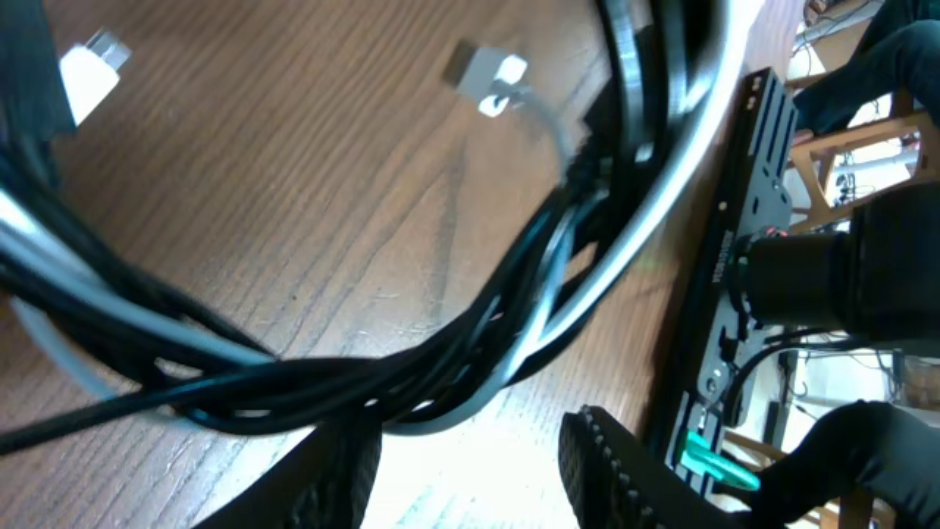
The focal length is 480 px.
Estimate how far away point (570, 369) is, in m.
0.277
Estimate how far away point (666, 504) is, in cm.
6.1
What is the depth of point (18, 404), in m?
0.142
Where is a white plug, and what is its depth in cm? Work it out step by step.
Position in the image: (485, 68)
Endpoints: (451, 60), (505, 87)
Apparent span = √((505 - 451)² + (87 - 60)²) = 60 px
True span ≈ 3.3 cm
Depth = focal length × true span / apparent span = 480 × 3.3 / 60 = 26.4 cm
